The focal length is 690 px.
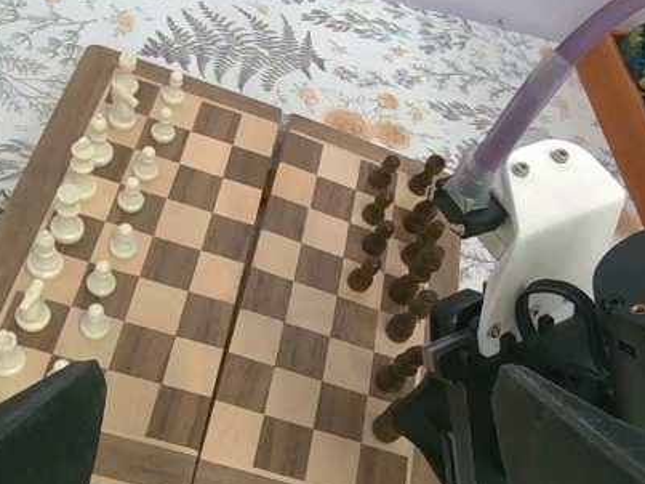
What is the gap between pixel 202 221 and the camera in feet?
1.437

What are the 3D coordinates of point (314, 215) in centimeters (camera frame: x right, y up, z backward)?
(-0.6, 1.7, -47.1)

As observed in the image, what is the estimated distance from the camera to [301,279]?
1.438ft

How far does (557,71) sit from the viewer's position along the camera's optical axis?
0.679 feet

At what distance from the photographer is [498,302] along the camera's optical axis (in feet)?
0.810

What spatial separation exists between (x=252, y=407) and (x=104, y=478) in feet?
0.283

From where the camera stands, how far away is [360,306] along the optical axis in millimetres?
443

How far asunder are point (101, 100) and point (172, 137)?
5.4 cm

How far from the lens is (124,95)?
44.1 cm

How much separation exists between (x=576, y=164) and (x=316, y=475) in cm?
21.7

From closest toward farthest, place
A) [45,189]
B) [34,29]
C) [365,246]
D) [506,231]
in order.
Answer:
[506,231] → [45,189] → [365,246] → [34,29]

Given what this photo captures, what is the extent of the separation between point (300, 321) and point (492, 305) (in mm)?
190

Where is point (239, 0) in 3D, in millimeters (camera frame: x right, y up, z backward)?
(-73, 208, -612)

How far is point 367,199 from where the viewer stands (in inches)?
19.55

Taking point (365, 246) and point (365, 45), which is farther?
point (365, 45)

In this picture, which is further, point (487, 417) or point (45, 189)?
point (45, 189)

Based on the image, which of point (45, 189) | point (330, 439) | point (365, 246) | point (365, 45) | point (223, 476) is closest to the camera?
point (223, 476)

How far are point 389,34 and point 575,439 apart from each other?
1.959 feet

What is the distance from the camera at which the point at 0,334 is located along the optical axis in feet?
1.079

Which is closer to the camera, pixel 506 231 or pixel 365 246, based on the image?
pixel 506 231

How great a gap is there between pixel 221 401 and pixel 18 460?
0.280 meters

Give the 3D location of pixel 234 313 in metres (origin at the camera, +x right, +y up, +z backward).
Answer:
(-0.053, -0.043, -0.413)

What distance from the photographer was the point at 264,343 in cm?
40.4
